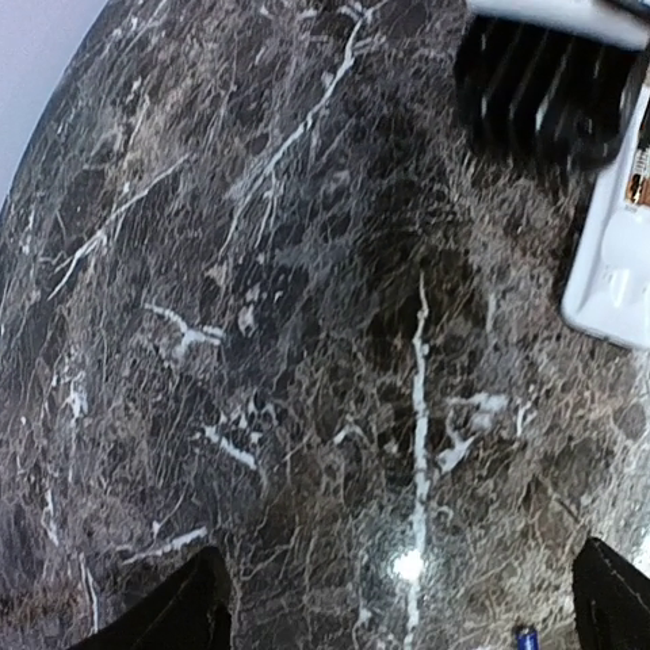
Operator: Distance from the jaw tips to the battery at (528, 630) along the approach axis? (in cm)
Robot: 4.5cm
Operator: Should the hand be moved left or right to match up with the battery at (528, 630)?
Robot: Right
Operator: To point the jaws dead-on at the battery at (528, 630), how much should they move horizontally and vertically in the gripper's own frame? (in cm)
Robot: Right: 6.2cm / down: 11.8cm
